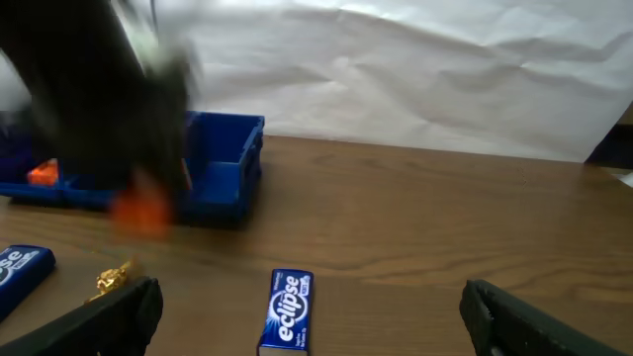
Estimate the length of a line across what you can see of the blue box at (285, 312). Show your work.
Physical size ≈ 3.4 cm
Edge pixels: (267, 311), (310, 315)
Size in the image = √((310 − 267)² + (315 − 311)²) = 43 px
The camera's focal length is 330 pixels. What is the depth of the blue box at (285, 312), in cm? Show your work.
Depth = focal length × physical size ÷ size in the image = 330 × 3.4 ÷ 43 = 26.1 cm
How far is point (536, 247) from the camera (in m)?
0.394
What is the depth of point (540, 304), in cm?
31.8
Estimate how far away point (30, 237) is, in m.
0.337
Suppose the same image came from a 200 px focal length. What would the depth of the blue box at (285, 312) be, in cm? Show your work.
Depth = focal length × physical size ÷ size in the image = 200 × 3.4 ÷ 43 = 15.8 cm
